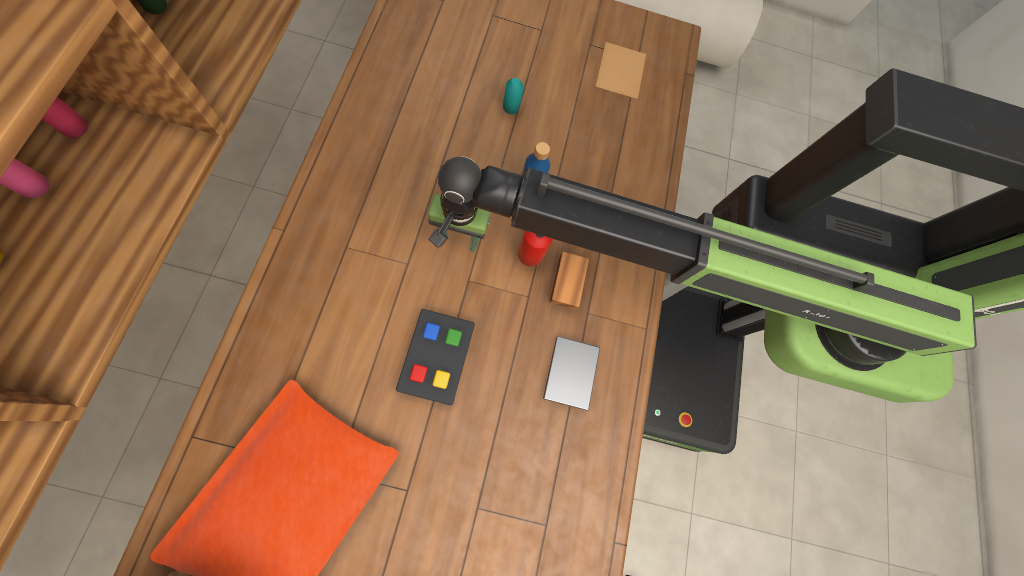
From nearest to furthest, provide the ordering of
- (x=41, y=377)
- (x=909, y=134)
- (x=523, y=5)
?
(x=909, y=134) < (x=41, y=377) < (x=523, y=5)

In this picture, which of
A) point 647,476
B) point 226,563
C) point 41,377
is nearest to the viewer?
point 226,563

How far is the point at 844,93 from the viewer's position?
239.9cm

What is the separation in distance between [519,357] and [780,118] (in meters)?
2.15

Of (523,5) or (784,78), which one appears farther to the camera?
(784,78)

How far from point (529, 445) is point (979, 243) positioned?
3.026 feet

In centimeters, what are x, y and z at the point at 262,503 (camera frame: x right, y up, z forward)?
(-44.1, -38.1, 79.4)

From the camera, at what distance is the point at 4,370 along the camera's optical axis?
0.82 metres

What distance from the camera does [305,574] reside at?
79.1 centimetres

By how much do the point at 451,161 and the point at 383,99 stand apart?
53.6 centimetres

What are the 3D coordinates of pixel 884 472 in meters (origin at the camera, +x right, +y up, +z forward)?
(1.512, -0.749, 1.825)

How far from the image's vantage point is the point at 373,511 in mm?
854

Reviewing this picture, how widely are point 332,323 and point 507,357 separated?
37.6 cm

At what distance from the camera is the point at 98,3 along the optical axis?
0.67 m

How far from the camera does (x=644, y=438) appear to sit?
1668 millimetres

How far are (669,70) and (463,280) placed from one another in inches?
33.24

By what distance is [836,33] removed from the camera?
252.4 centimetres

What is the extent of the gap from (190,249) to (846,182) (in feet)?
6.77

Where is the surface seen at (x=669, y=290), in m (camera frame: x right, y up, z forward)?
(0.478, -0.008, 1.365)

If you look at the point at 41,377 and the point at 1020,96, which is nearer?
the point at 41,377

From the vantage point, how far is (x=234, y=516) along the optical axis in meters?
0.79

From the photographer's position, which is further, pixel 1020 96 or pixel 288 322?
pixel 1020 96

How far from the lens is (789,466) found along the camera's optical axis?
1785mm
